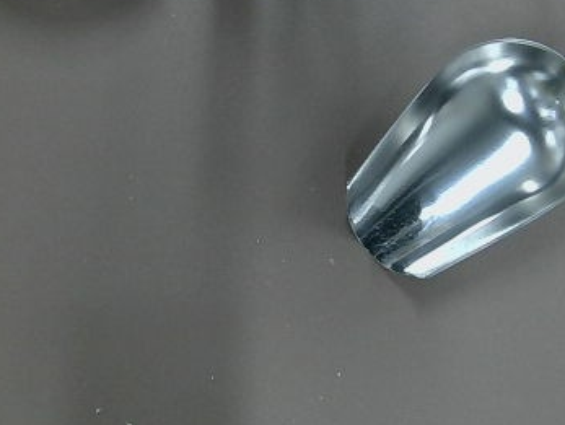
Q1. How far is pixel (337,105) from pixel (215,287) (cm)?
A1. 12.8

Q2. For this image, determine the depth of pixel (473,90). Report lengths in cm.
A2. 41.3

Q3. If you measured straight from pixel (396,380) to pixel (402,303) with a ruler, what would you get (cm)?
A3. 4.2

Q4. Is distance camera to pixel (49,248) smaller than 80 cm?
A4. yep

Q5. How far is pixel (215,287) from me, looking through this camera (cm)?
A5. 43.2

